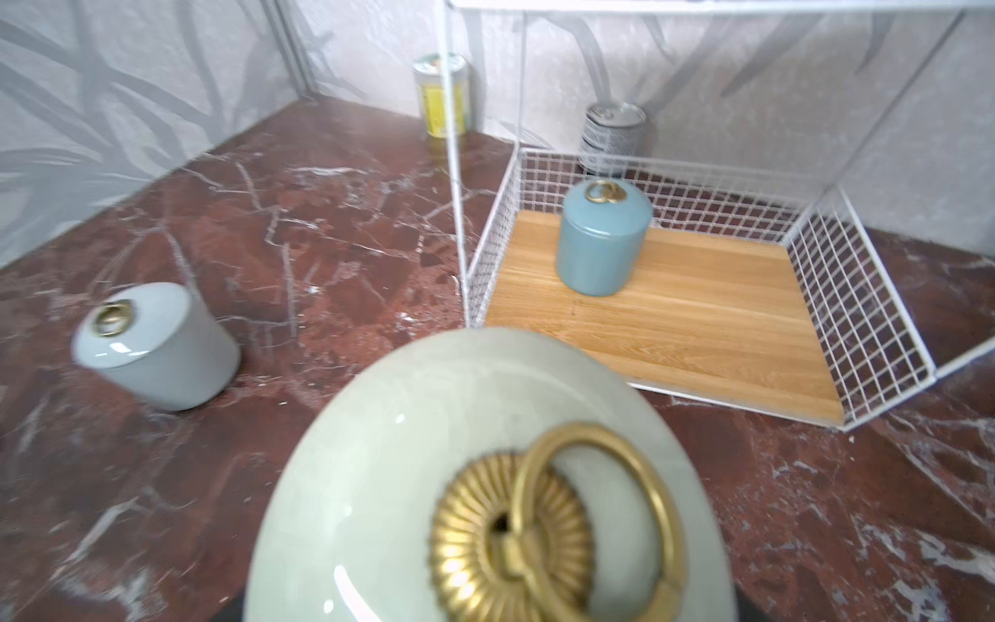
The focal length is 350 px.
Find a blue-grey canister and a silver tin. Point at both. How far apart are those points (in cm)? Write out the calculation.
Blue-grey canister: pixel (606, 208), depth ≈ 28.3 cm
Silver tin: pixel (616, 122), depth ≈ 44.3 cm
Difference across the image ≈ 16.2 cm
Depth difference = 44.3 − 28.3 = 16.0 cm
Straight-line distance = √(difference across the image² + depth difference²) = √(16.2² + 16.0²) = 22.8 cm
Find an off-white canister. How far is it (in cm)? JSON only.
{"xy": [150, 340], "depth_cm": 24.9}
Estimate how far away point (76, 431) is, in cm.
29.6
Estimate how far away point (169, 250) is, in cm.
42.8
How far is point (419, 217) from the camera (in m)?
0.444
